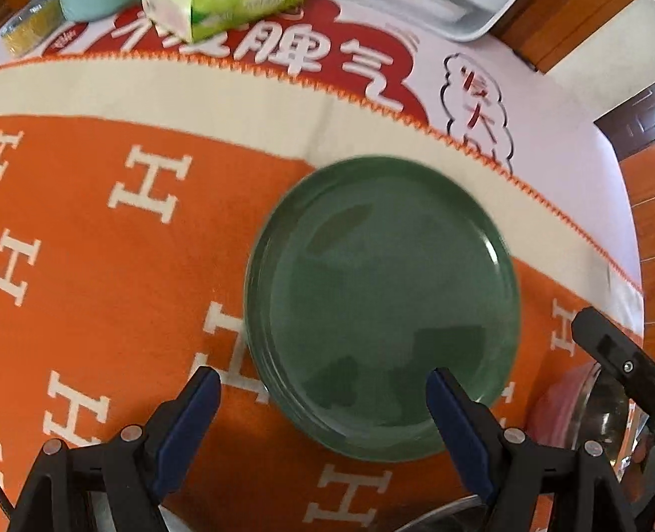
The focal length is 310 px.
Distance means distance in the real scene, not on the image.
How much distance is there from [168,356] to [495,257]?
21.1 centimetres

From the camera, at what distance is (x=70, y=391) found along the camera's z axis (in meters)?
0.119

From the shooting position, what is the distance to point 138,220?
0.501 ft

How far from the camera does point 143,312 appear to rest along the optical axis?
0.143 m

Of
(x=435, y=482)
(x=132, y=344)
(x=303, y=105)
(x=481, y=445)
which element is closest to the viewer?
(x=481, y=445)

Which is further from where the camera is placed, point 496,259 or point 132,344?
point 496,259

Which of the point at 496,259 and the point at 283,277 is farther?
the point at 496,259

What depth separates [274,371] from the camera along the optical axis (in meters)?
0.142

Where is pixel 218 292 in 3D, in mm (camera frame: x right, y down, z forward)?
(-58, 13, 156)

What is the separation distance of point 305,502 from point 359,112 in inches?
10.33

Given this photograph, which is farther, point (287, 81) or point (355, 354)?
point (287, 81)

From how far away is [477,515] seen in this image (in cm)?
13.0

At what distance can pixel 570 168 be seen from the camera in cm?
28.4

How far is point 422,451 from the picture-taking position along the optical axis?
0.470 ft

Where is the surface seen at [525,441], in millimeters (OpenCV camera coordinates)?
(56, 48, 62)

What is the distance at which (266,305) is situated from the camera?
14.8 centimetres

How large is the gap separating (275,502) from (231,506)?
0.026 m

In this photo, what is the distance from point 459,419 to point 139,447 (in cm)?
9.4

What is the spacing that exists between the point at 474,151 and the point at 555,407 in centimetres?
21.3

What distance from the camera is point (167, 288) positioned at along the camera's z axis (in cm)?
14.9

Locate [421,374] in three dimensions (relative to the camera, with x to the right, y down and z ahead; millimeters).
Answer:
(56, 63, 168)

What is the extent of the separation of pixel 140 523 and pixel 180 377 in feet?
0.370

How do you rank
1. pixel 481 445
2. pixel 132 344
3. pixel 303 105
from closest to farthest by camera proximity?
pixel 481 445 → pixel 132 344 → pixel 303 105
